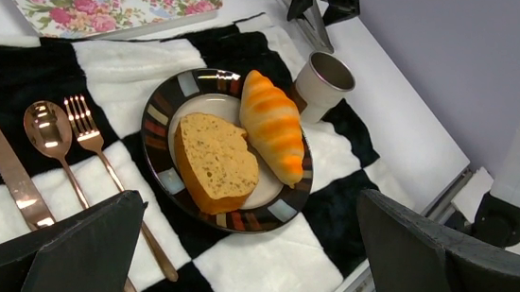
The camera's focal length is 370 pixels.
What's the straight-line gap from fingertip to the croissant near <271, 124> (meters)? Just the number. 0.298
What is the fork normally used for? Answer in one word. Eating
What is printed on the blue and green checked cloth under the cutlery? The cloth is black and white, with a checked pattern.
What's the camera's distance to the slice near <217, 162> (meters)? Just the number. 0.405
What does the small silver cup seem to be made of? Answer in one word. Metal
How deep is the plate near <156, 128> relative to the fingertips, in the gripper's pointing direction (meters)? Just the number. 0.198
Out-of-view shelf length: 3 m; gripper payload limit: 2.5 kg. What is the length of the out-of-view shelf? 3 m
